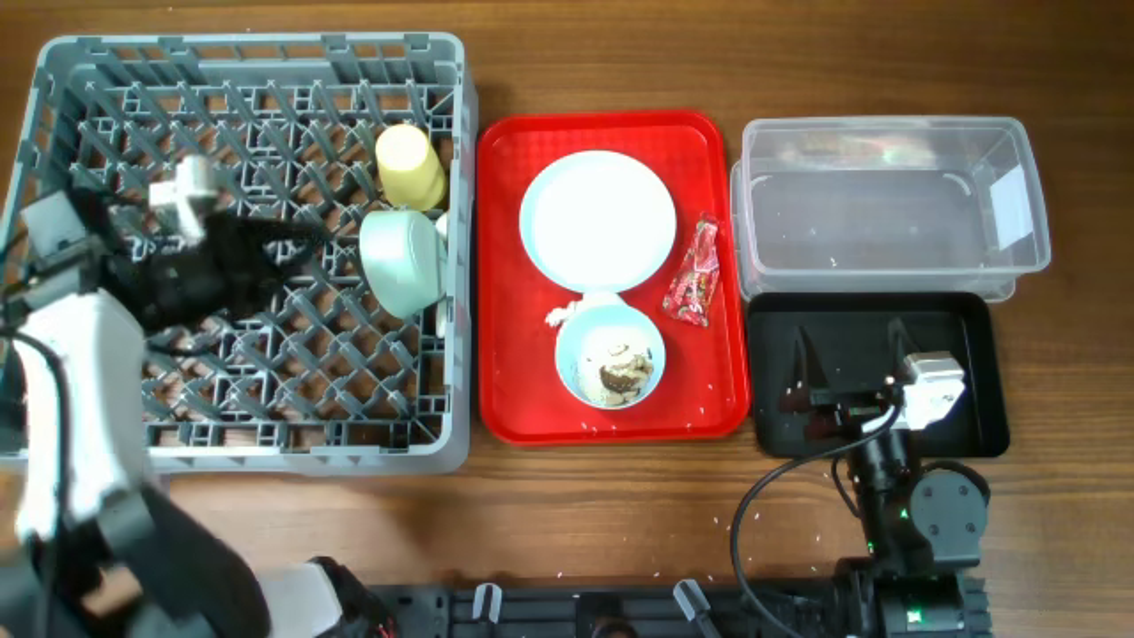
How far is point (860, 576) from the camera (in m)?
0.66
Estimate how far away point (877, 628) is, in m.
0.64
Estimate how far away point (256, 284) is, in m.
0.65
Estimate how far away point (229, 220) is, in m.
0.65
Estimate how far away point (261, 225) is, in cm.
69.0
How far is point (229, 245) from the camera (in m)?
0.64
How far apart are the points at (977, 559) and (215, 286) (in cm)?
61.5
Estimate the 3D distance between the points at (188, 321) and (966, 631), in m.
0.66
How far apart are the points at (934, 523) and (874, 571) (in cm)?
8.7
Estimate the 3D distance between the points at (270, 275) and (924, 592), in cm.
59.0
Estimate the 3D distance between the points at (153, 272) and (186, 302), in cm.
3.4
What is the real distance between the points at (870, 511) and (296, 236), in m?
0.55
